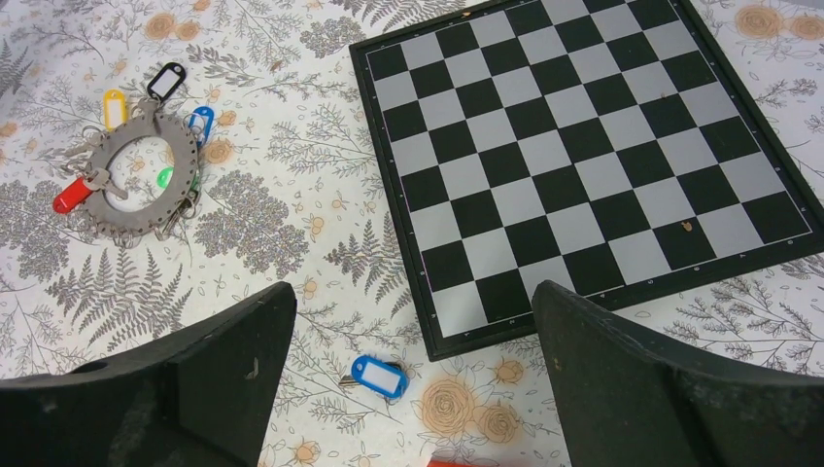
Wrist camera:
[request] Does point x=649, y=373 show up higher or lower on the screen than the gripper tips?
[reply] Lower
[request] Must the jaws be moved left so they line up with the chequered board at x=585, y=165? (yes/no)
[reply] No
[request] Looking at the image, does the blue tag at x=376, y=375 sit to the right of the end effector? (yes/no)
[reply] No
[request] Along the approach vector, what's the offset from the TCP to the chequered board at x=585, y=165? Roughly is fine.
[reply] 0.19 m
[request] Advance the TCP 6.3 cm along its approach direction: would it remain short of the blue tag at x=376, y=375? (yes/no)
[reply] No
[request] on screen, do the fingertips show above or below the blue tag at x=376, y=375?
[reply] Above
